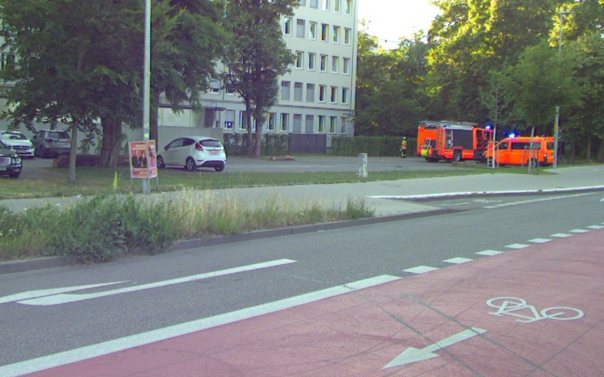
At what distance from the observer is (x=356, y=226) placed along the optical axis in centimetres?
1188

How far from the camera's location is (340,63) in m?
68.0

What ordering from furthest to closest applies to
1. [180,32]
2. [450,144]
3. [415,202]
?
[450,144], [180,32], [415,202]

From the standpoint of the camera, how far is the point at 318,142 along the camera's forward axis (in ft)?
176

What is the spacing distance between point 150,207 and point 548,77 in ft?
87.7

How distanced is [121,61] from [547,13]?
54.3 metres

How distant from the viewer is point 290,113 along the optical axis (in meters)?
63.4

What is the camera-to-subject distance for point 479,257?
8.95 metres

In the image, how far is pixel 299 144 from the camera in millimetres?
52160

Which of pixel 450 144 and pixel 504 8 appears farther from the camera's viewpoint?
pixel 504 8

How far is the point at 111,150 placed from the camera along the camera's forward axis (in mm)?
24280

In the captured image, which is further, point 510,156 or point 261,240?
point 510,156

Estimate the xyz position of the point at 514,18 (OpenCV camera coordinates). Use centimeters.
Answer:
(1915, -1514, 5956)

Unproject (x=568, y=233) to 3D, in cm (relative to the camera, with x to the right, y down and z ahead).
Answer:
(461, 72, 1188)

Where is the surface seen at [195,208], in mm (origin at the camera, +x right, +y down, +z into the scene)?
(-1733, 319, 9814)

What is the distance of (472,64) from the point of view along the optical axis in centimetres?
6431

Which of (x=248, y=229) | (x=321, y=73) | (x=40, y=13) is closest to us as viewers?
(x=248, y=229)

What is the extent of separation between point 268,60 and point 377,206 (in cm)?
2789

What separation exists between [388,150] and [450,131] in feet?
35.4

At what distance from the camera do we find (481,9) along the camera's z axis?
209ft

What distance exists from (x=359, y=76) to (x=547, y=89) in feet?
152

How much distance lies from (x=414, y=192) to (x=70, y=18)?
11.0 m
